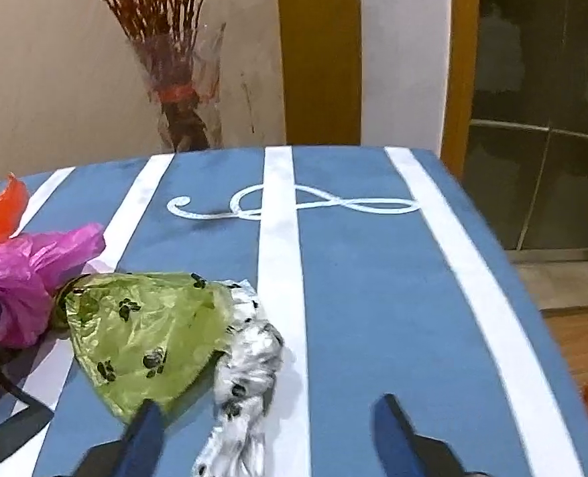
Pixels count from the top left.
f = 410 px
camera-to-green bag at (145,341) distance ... 19.9 cm
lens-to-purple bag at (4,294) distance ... 17.6 cm
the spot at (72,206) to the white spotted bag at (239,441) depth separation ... 21.8 cm
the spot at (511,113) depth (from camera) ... 117.8 cm
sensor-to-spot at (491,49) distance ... 106.4 cm
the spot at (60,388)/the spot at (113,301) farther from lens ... the spot at (113,301)
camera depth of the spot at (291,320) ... 23.3 cm
